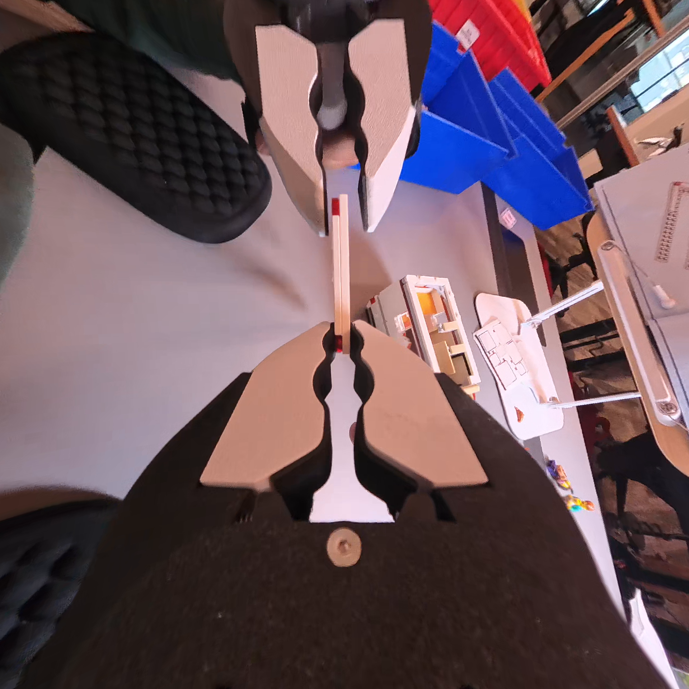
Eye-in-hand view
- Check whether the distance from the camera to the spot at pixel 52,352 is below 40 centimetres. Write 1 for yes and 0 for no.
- 1
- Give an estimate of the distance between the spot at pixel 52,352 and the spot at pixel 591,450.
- approximately 243.1 centimetres
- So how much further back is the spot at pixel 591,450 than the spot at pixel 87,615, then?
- approximately 174.2 centimetres
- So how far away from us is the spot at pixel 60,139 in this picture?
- approximately 20.1 centimetres
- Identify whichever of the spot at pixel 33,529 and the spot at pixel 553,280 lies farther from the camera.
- the spot at pixel 553,280
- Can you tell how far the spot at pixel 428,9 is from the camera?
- approximately 13.1 centimetres
